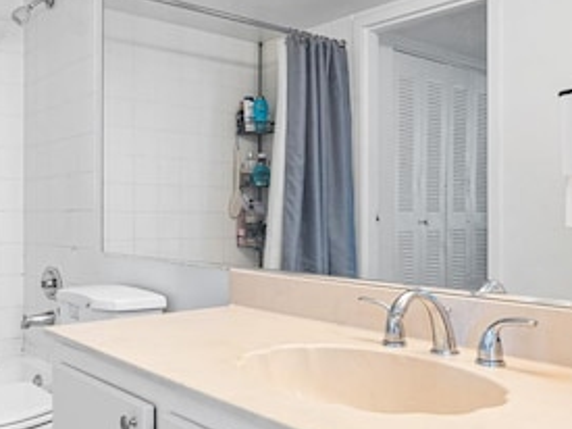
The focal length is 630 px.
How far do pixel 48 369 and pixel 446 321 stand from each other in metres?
1.87

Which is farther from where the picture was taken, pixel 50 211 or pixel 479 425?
pixel 50 211

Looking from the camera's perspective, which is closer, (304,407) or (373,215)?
(304,407)

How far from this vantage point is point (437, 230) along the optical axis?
132 centimetres

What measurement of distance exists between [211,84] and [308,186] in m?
0.52

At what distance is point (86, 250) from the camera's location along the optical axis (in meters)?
2.43

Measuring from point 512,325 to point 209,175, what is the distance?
1.09 m

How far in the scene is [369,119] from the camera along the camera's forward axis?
146 centimetres

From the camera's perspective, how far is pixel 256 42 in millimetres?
1752

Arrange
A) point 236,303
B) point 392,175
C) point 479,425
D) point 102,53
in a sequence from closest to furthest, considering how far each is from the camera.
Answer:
point 479,425, point 392,175, point 236,303, point 102,53

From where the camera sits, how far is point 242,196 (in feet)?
6.09

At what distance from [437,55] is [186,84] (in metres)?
0.94

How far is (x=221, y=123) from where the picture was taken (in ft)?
6.27

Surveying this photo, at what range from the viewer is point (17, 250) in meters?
2.91

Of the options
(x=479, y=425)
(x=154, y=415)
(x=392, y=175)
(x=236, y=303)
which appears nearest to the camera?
(x=479, y=425)

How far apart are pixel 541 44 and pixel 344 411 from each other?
737 millimetres

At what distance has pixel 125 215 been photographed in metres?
2.24

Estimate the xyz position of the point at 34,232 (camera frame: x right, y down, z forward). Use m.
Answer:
(-1.18, 0.08, 2.83)

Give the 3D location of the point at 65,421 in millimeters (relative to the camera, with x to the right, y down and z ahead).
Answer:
(-482, 449, 1323)

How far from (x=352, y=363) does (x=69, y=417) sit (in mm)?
613

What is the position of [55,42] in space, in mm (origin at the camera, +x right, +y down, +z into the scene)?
(-1018, -752, 2664)

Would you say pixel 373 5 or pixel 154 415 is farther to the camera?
pixel 373 5

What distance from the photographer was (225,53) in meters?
1.87
